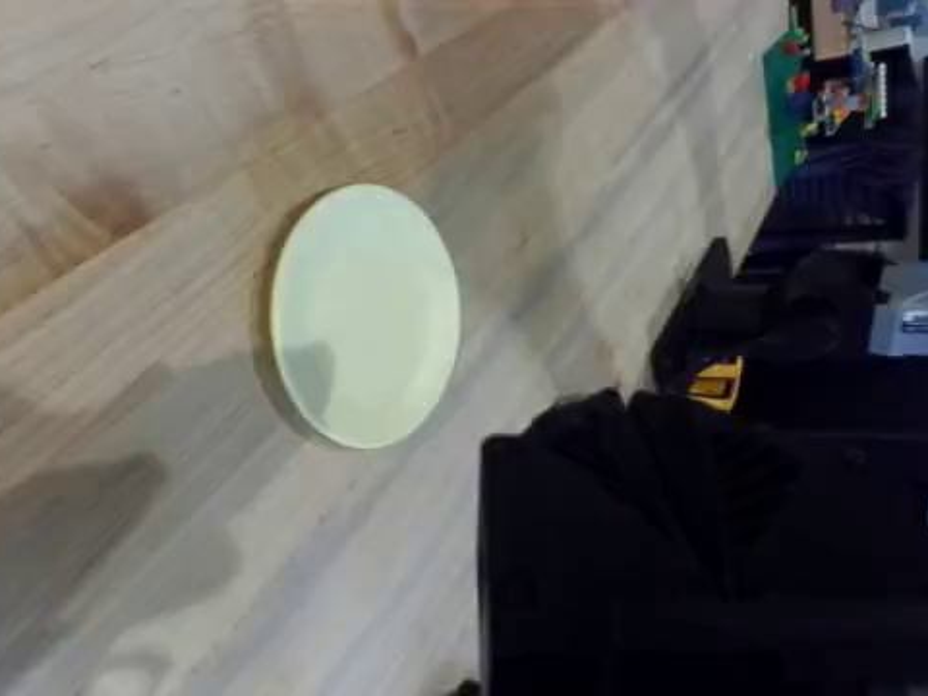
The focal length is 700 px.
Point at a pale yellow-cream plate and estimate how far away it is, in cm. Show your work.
Location: (366, 316)
Edges: (364, 184), (364, 449)
Size in pixels = 449 - 184 = 265 px
True size ~ 11.5 cm
Depth = focal length * true size / size in pixels = 700 * 11.5 / 265 = 30.4 cm
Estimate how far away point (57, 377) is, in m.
0.213
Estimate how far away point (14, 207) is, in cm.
20.3
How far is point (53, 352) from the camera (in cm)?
21.2
